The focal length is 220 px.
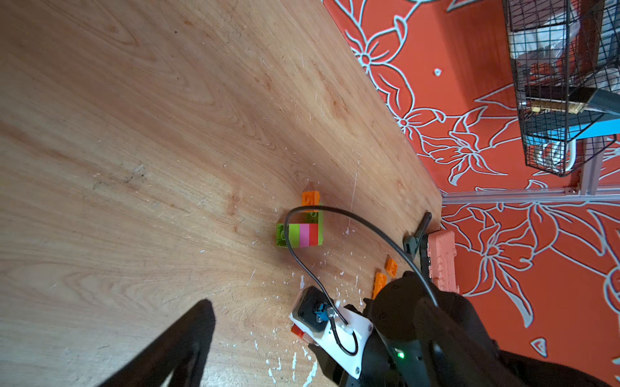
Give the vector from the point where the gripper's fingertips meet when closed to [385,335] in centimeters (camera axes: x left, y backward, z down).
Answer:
(-5.8, -7.9, 6.1)

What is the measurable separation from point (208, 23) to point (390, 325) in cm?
37.8

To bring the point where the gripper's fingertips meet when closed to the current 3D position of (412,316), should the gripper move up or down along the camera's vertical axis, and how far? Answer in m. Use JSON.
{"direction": "down", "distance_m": 0.046}

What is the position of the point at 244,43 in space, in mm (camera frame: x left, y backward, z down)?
(100, -315, -196)

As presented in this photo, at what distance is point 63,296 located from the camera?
17.8 centimetres

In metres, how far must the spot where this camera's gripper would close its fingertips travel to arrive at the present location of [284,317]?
0.267

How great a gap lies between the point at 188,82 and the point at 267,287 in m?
0.268

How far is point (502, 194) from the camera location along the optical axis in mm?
830

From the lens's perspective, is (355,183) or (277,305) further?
(355,183)

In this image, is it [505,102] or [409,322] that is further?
[505,102]

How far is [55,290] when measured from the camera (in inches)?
6.92

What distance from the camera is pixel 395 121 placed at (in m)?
0.646

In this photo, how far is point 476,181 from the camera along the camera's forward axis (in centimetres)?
82.5

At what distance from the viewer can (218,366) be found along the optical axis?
0.838 feet

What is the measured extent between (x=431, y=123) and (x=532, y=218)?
50.9cm

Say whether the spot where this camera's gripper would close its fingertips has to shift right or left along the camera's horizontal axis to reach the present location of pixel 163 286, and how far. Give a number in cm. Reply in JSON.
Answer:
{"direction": "left", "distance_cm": 15.5}

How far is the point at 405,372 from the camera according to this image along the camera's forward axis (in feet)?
0.553

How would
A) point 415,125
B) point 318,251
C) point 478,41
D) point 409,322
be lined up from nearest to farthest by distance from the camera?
point 409,322 → point 318,251 → point 478,41 → point 415,125

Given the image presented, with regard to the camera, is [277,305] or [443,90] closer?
[277,305]

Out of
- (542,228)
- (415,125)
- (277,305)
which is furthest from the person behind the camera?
(542,228)

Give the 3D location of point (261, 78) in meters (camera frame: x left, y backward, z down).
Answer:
(0.079, -0.330, -0.156)

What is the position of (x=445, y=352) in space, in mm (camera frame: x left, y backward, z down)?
(-43, -71, 51)

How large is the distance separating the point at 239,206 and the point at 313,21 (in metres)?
0.367

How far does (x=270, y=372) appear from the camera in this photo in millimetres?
301

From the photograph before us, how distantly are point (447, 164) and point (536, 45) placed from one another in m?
0.549

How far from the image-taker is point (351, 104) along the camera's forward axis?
1.617ft

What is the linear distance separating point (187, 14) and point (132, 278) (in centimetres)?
28.5
